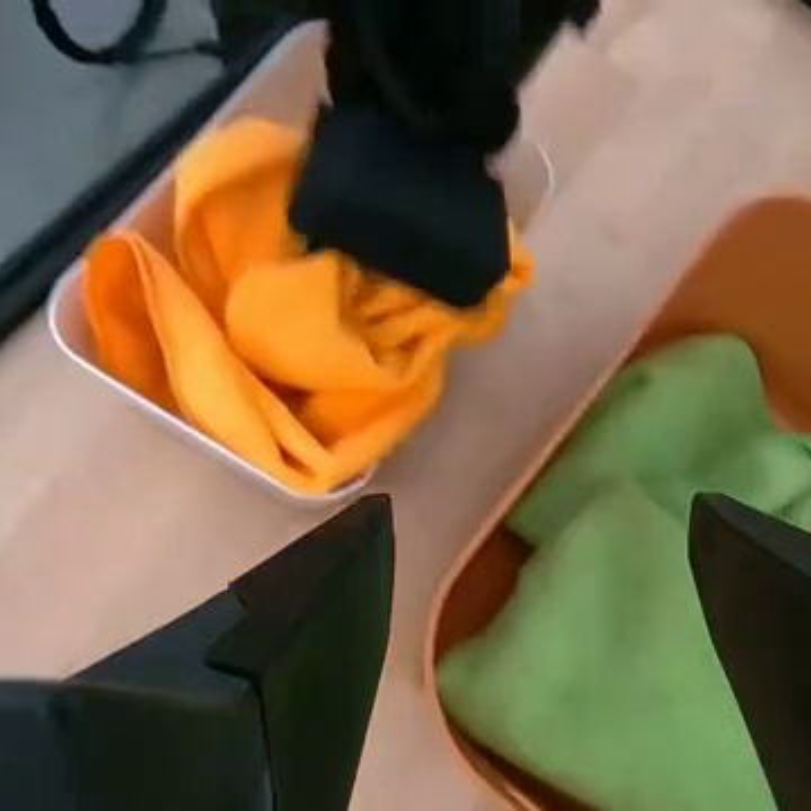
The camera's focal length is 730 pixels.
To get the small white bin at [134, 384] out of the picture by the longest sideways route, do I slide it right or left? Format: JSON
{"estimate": "right"}
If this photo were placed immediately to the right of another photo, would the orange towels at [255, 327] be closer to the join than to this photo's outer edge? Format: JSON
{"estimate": "yes"}
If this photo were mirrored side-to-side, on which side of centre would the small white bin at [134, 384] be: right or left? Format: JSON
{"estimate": "right"}
